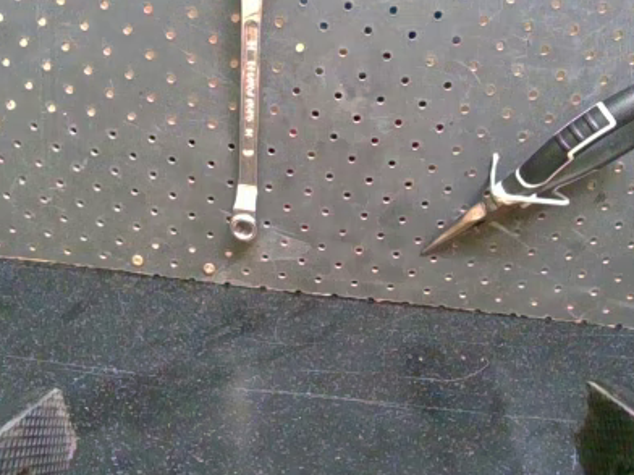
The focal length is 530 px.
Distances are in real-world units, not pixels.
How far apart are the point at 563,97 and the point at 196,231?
0.251 m

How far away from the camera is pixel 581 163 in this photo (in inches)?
11.39

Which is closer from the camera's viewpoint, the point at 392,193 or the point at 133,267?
the point at 392,193

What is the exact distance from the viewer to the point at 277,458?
27.0cm

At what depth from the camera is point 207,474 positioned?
0.846ft

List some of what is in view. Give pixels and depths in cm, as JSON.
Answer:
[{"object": "wrench", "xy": [245, 94], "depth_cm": 31.5}]

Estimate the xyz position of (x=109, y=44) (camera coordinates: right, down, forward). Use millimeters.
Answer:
(-126, -117, 311)

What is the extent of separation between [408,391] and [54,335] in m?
0.221

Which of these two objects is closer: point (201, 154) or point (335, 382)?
point (335, 382)

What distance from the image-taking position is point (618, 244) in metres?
0.354

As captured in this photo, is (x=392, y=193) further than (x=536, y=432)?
Yes

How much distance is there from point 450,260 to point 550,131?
0.349 feet

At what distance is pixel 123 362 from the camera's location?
12.29 inches

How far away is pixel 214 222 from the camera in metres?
0.362

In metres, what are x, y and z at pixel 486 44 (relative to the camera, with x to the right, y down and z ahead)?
(0.098, -0.112, 0.301)

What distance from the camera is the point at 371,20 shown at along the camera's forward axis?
0.980 feet

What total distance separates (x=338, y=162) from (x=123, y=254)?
0.170m

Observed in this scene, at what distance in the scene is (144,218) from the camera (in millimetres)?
364
